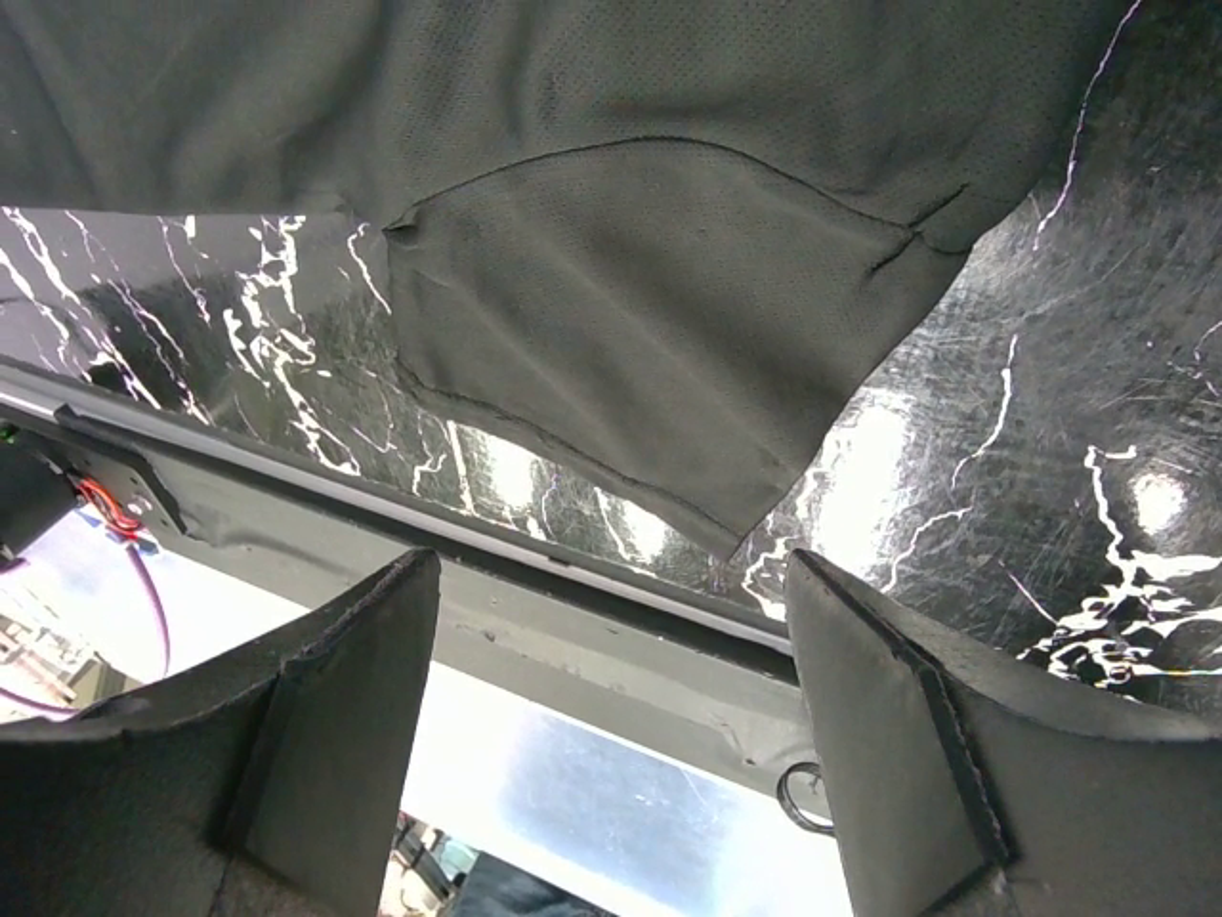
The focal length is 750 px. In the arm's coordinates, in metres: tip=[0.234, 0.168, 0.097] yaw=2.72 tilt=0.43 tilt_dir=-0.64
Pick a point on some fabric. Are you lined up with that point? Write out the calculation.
Fabric: pixel (669, 220)
Going straight down, the gripper lands at: (744, 327)
Error right in the picture ≈ -0.023 m
Error up in the picture ≈ 0.028 m
Picture right, in the arm's axes = (cos(yaw), sin(yaw)) = (cos(2.72), sin(2.72)) = (-0.912, 0.409)
Picture up, in the arm's axes = (-sin(yaw), cos(yaw)) = (-0.409, -0.912)
Move = error right × picture right + error up × picture up = -0.023 × (-0.912, 0.409) + 0.028 × (-0.409, -0.912) = (0.010, -0.035) m
Target = tip + move = (0.234, 0.168) + (0.010, -0.035) = (0.244, 0.133) m
Distance to move = √(0.010² + (-0.035)²) = 0.036 m
Lined up (within 0.02 m)? 0.036 ≥ 0.02, so no
